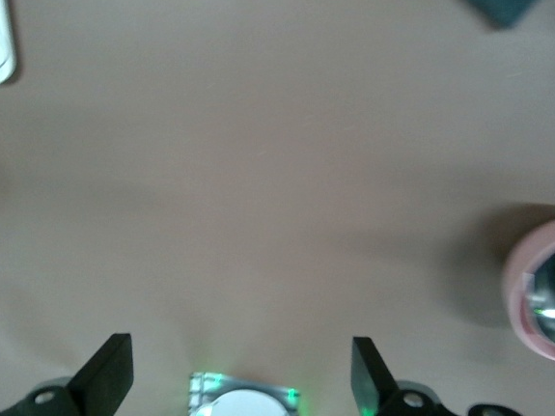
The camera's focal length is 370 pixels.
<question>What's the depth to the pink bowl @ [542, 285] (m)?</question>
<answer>0.474 m</answer>
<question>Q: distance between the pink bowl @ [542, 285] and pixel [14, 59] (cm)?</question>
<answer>74.3 cm</answer>
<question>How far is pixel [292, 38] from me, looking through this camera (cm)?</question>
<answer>44.5 cm</answer>
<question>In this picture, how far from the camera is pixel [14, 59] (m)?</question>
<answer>0.483 m</answer>
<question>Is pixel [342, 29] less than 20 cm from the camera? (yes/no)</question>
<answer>no</answer>
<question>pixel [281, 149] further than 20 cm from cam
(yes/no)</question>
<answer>yes</answer>
